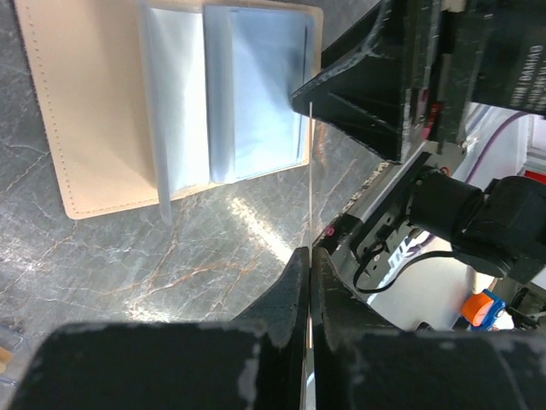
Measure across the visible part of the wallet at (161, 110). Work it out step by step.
True size ≈ 12.8 cm
Opposite edges: (41, 110), (290, 110)
Apparent size = 290 - 41 = 249 px
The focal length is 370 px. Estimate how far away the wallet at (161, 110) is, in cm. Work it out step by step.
Distance = focal length · true size / apparent size = 370 · 12.8 / 249 = 19.0 cm
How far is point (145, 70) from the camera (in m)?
0.17
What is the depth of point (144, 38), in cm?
16.6
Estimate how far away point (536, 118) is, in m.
0.60
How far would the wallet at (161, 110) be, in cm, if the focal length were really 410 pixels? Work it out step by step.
Distance = focal length · true size / apparent size = 410 · 12.8 / 249 = 21.1 cm
